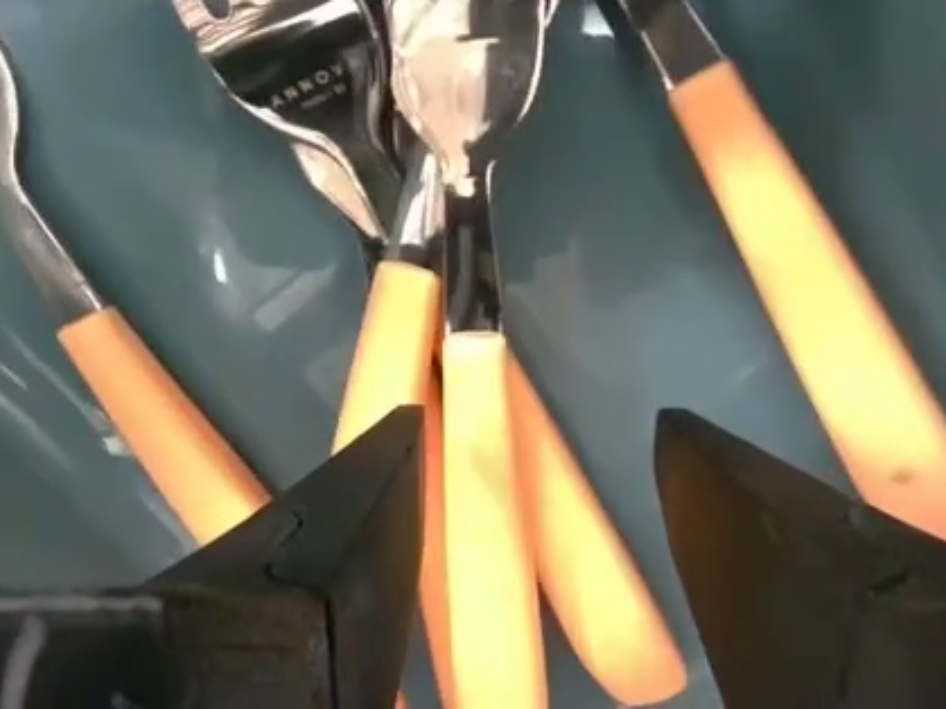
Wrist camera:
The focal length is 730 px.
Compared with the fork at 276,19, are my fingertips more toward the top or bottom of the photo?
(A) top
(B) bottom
(B) bottom
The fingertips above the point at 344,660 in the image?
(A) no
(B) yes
(B) yes
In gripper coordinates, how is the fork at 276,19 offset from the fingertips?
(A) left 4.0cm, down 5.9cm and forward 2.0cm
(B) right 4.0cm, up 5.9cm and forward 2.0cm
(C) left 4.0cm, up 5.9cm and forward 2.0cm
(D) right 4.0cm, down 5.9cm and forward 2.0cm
(C) left 4.0cm, up 5.9cm and forward 2.0cm
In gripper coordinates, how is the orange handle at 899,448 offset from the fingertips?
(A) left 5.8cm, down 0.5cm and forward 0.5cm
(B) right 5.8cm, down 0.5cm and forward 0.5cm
(B) right 5.8cm, down 0.5cm and forward 0.5cm
